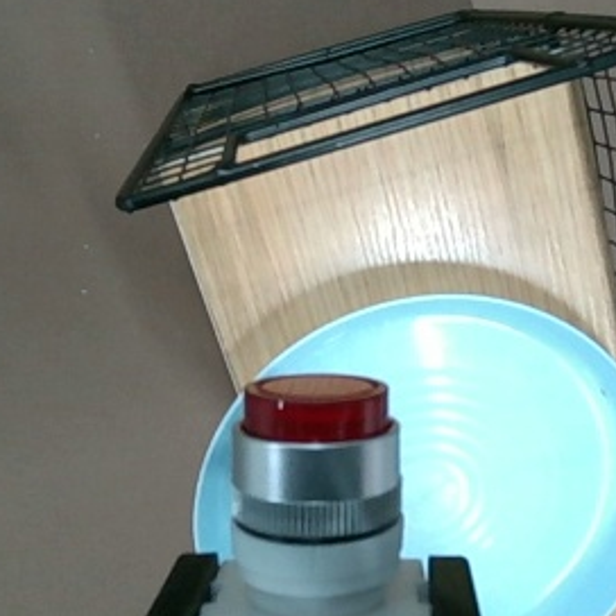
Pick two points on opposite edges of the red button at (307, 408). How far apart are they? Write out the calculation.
Real size ≈ 2.3 cm
Endpoints: (245, 408), (388, 408)
Size in the image = 388 - 245 = 143 px
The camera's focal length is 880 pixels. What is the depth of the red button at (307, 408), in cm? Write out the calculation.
Distance from the camera = focal length × real size / size in the image = 880 × 2.3 / 143 = 14.2 cm
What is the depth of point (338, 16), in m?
0.449
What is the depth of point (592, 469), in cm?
36.2
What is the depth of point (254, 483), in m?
0.139
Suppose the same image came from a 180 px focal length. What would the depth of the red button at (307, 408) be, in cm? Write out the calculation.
Distance from the camera = focal length × real size / size in the image = 180 × 2.3 / 143 = 2.9 cm
